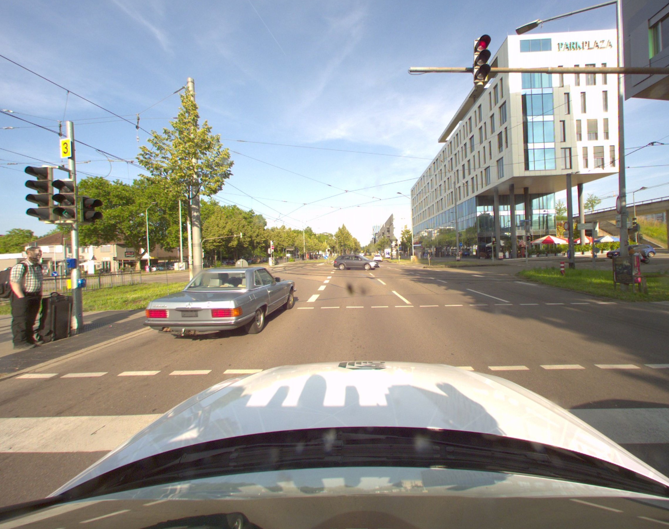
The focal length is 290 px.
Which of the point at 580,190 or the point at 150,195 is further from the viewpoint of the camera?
the point at 150,195

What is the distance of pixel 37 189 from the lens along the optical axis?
20.4 feet

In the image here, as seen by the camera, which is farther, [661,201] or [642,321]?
[661,201]

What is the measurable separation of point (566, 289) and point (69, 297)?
46.1ft

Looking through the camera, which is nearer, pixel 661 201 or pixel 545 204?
pixel 661 201

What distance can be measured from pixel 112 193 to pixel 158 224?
9482mm

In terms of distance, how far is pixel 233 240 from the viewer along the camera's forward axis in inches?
2346

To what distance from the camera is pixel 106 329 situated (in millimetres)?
6565

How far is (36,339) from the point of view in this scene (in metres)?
5.62

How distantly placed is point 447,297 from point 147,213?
50023 millimetres

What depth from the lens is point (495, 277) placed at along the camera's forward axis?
48.6 feet

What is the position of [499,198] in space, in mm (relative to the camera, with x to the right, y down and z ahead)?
(24338, -9503, 39682)

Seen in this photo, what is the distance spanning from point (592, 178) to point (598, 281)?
1454 inches

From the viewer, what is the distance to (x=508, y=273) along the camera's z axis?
1765cm

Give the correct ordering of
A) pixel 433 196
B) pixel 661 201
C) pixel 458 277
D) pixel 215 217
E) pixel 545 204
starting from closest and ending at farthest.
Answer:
pixel 458 277
pixel 661 201
pixel 545 204
pixel 215 217
pixel 433 196

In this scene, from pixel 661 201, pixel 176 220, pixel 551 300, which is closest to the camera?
pixel 551 300

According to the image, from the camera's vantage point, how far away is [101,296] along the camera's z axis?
13916 mm

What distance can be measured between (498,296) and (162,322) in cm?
919

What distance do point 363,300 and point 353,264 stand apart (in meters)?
17.7

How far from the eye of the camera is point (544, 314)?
6.35 metres

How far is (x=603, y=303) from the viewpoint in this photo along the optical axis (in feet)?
24.0

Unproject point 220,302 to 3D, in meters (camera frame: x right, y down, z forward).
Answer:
(-1.81, 0.59, 4.81)

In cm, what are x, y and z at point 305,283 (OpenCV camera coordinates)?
(-150, 99, 1574)
